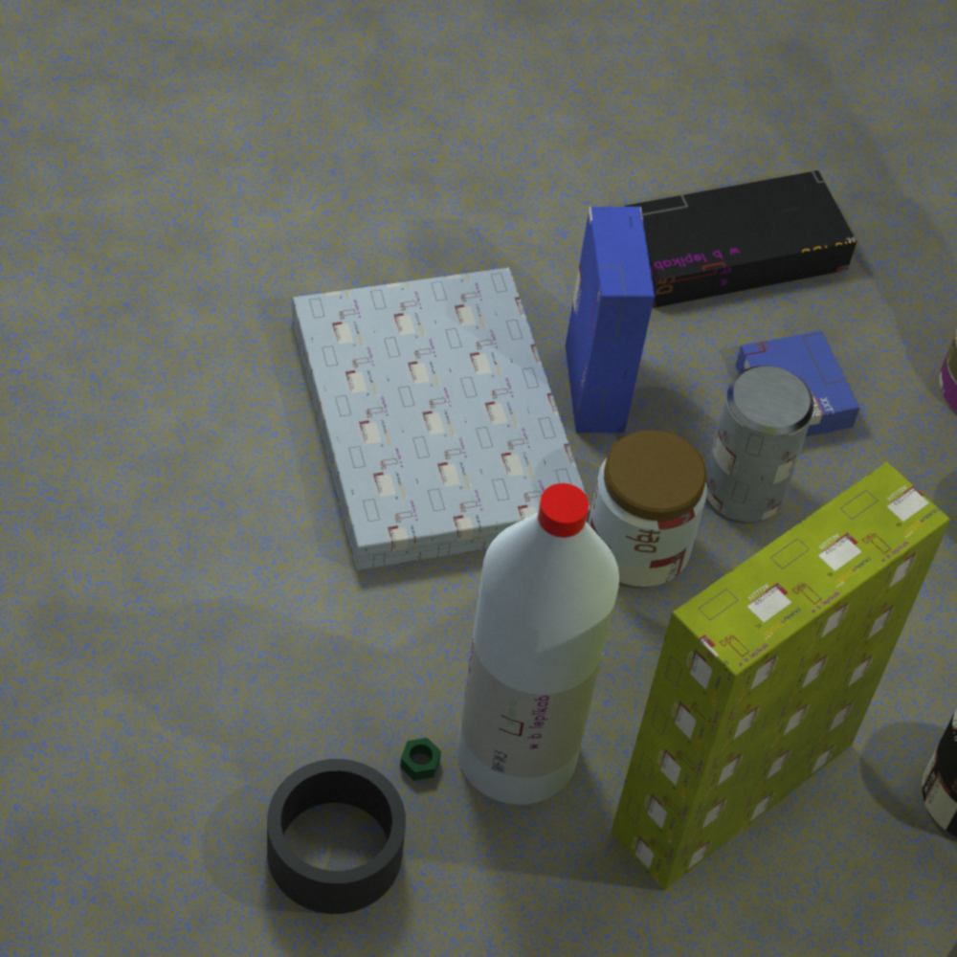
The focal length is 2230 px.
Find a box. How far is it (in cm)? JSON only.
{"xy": [609, 319], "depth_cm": 167.4}
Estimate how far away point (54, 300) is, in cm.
182.7
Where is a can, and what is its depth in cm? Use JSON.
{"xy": [758, 442], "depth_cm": 166.3}
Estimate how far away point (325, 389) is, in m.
1.752
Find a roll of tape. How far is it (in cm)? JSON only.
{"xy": [341, 790], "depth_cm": 156.2}
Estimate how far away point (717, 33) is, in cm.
207.7
